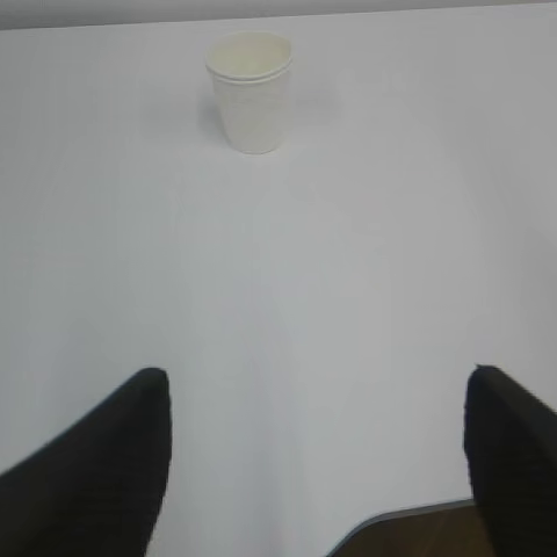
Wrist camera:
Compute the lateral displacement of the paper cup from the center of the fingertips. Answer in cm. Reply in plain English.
Measured sideways from the fingers, the position of the paper cup is 5.1 cm to the left.
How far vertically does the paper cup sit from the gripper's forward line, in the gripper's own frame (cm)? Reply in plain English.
For the arm to point straight at the paper cup, its up/down shift in the gripper's own frame is 3.6 cm up.
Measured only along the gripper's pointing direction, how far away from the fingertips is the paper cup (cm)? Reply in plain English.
Only counting the approach direction, the paper cup is forward of the fingertip plane by 38.5 cm.
